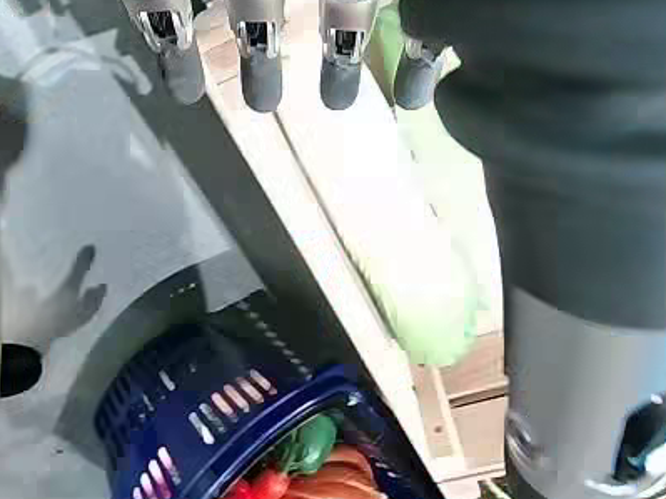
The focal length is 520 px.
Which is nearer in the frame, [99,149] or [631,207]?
[631,207]

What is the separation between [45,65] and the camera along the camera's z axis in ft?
1.916

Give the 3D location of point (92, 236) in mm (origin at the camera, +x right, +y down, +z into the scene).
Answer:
(-321, -17, 682)

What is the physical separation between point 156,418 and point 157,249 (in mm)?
231

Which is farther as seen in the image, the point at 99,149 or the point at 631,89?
the point at 99,149

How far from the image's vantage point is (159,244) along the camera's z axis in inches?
28.41

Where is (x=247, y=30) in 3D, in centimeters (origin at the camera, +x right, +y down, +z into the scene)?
(-2.5, -6.3, 14.8)

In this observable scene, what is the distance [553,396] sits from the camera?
80 millimetres

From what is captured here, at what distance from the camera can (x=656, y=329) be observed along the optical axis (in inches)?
2.56

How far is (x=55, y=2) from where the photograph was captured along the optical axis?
0.563 m

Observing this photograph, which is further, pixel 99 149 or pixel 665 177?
pixel 99 149

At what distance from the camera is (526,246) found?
0.068m

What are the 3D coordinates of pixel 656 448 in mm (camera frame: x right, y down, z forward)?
(46, 29, 80)

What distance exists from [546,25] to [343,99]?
0.133 meters

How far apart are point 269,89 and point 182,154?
54.7 cm

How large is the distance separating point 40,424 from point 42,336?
0.536ft

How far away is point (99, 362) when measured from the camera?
0.773 meters

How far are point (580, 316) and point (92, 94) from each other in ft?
2.169

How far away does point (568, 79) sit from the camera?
5.2 cm

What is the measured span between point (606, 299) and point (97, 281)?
29.24 inches

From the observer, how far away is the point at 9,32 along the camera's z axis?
0.558 m
